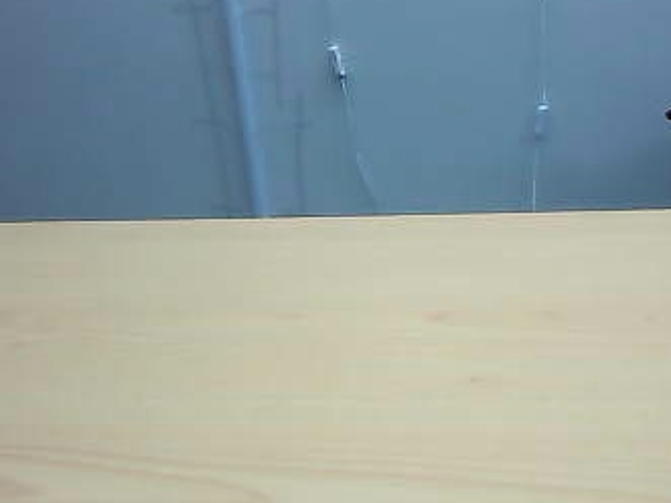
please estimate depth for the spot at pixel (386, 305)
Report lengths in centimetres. ~62.6 centimetres
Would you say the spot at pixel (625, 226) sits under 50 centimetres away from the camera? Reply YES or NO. NO
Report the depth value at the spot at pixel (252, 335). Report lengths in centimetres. ~59.2 centimetres
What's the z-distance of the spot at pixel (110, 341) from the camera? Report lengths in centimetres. ~59.5 centimetres
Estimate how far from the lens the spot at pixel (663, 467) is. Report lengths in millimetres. ~423 millimetres
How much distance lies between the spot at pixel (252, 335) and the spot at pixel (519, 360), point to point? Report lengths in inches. ~6.8 inches
